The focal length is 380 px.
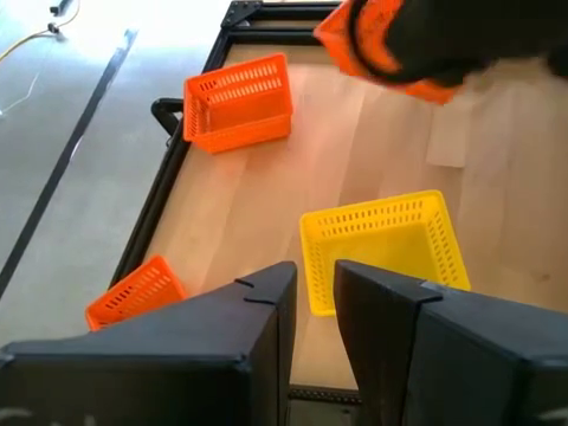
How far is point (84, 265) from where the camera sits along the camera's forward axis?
1483mm

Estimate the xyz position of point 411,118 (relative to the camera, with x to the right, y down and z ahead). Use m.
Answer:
(0.172, -0.127, 0.521)

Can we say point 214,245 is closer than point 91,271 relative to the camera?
Yes

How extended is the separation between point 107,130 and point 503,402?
6.549ft

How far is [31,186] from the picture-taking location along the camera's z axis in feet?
5.699

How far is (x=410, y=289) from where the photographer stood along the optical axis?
7.0 cm

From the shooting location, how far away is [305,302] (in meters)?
0.447

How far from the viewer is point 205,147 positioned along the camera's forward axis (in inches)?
21.52

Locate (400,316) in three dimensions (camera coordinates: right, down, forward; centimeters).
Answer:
(2.1, 1.8, 6.8)

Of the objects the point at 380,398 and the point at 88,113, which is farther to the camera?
the point at 88,113

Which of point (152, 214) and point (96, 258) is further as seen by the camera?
point (96, 258)

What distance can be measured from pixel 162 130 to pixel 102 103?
17.03 inches

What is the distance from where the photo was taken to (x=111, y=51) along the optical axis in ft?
6.704

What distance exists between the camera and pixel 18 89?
6.804 ft

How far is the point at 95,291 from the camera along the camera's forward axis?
142.0 centimetres

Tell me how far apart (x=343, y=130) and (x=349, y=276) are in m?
0.472

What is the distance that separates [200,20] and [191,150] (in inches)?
66.94

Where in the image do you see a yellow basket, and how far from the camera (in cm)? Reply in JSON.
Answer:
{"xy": [386, 241], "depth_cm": 45.4}
